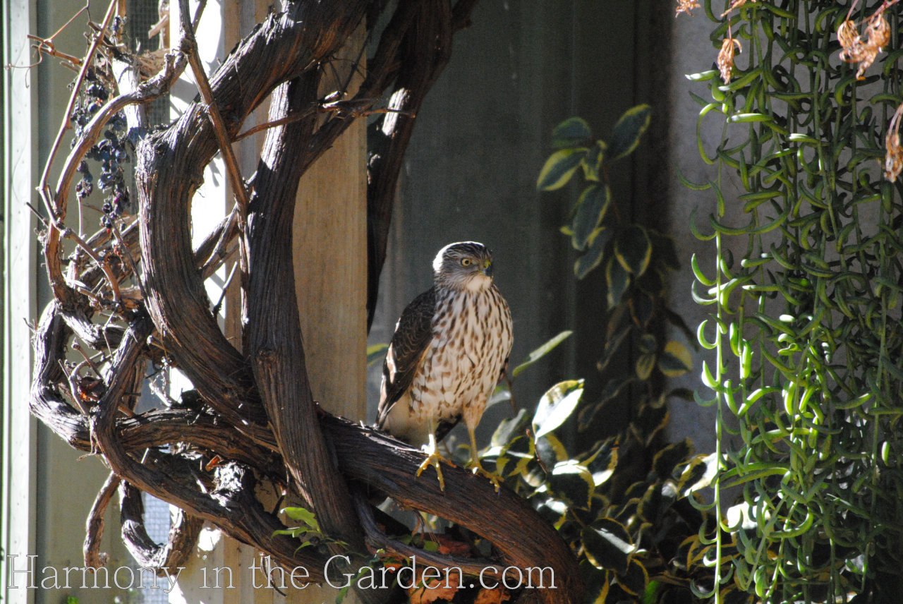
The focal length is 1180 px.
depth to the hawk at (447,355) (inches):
55
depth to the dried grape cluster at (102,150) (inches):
50
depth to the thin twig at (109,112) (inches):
45
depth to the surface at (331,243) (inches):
52
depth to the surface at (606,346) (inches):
68
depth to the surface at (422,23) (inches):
54
